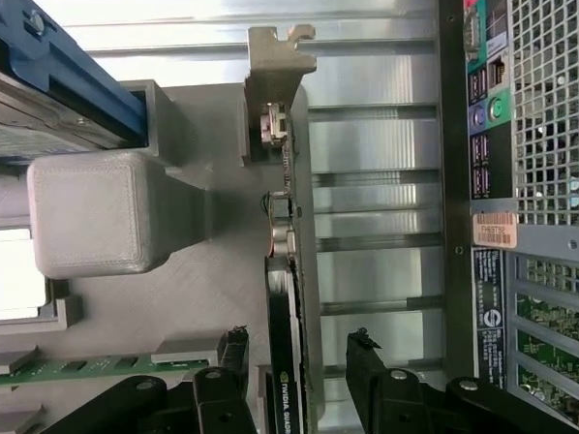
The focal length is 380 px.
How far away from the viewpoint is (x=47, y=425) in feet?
0.72

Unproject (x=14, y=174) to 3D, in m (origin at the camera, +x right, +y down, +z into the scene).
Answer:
(-0.157, -0.024, 0.212)

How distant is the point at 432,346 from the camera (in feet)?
0.78

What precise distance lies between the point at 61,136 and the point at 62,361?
5.44 inches

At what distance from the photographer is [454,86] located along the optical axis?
21.8 centimetres

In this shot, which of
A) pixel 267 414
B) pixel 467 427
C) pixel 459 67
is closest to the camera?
pixel 467 427

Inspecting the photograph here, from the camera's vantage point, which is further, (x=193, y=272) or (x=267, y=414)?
(x=193, y=272)

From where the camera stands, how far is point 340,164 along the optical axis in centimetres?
23.5

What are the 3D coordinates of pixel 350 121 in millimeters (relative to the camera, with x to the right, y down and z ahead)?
(37, -58, 235)

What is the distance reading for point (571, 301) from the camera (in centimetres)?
16.7

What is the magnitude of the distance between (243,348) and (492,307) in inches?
6.40

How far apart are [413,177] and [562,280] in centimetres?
9.5

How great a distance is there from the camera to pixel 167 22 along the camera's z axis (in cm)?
22.9

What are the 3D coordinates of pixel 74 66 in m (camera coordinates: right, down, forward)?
(-0.068, -0.048, 0.119)

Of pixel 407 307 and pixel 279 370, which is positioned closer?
pixel 279 370

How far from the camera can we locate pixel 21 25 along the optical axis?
9.2 cm

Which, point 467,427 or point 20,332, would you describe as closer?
point 467,427

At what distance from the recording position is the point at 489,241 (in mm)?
203

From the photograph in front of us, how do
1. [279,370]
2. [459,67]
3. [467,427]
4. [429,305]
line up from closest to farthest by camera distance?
[467,427]
[279,370]
[459,67]
[429,305]

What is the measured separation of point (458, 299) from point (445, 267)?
0.02 meters

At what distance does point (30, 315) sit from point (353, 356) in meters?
0.18

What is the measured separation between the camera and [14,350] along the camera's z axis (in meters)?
0.21
